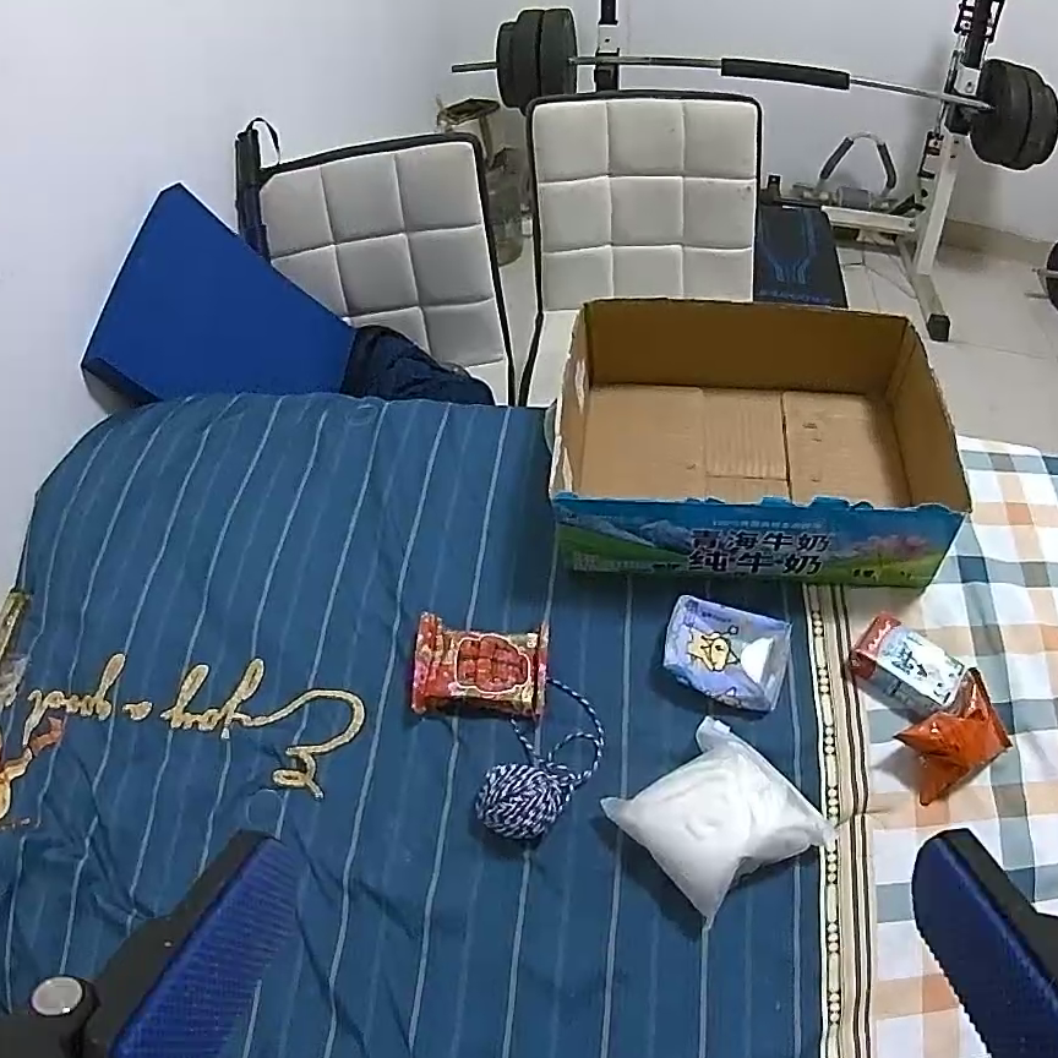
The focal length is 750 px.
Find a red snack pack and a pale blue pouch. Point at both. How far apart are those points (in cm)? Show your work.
Red snack pack: pixel (476, 665), depth ≈ 52.5 cm
Pale blue pouch: pixel (721, 655), depth ≈ 52.7 cm
Gap in the image plane ≈ 17.3 cm
Depth gap = 52.7 - 52.5 = 0.2 cm
Distance = sqrt(gap in the image plane^2 + depth gap^2) = sqrt(17.3^2 + 0.2^2) = 17.3 cm
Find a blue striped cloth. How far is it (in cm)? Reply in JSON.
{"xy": [255, 566], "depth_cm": 57.9}
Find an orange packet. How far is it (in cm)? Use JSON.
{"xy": [950, 748], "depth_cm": 48.3}
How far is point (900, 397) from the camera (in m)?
0.655
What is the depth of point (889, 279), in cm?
204.6
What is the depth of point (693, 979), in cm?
41.8
